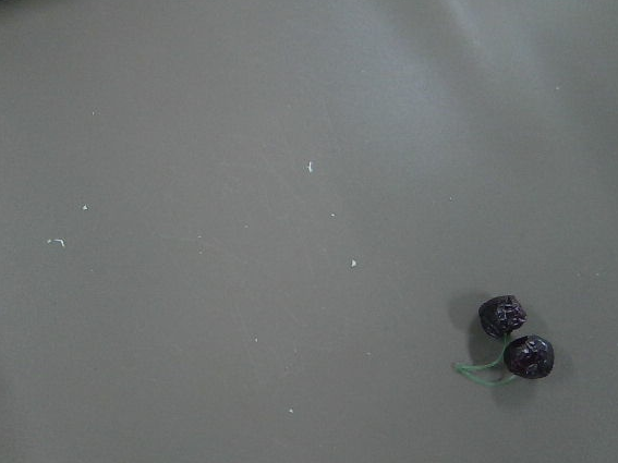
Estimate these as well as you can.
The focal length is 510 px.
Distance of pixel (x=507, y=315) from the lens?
It's 29.2 cm away.
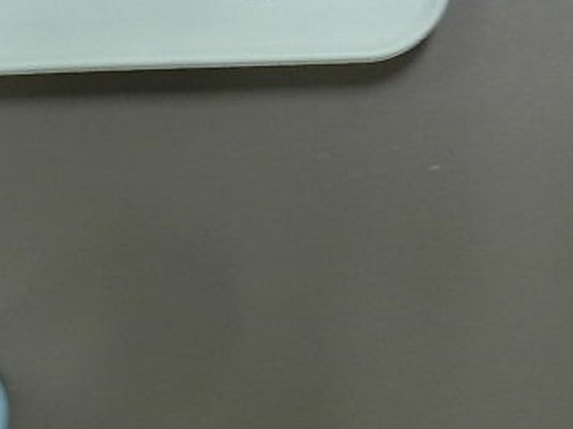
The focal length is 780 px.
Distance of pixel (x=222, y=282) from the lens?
It's 33.1 cm away.
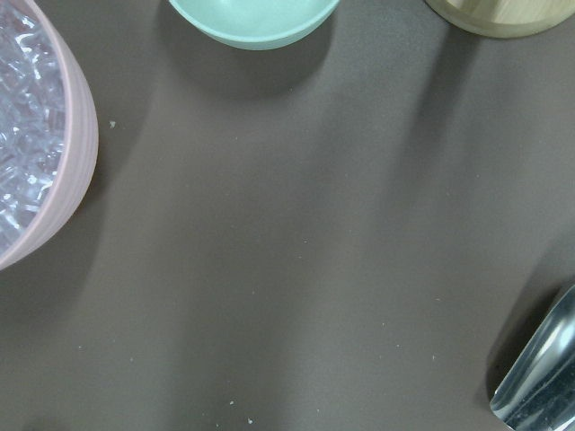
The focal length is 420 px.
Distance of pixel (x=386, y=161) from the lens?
It's 31.2 cm away.
